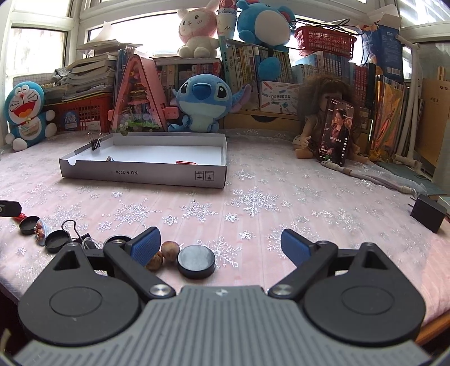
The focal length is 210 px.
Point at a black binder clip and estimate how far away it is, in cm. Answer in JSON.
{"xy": [94, 141], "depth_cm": 41.4}
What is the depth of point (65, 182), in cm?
29.2
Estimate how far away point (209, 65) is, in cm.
59.0
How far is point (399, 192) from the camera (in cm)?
33.2
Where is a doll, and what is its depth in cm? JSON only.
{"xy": [314, 93], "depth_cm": 47.9}
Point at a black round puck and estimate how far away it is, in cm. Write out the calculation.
Position in the image: (196, 260)
Opposite edges: (177, 262), (215, 262)
Apparent size = 215 - 177 = 38 px
True size ≈ 3.2 cm
Distance from the camera = focal length · true size / apparent size = 210 · 3.2 / 38 = 17.7 cm
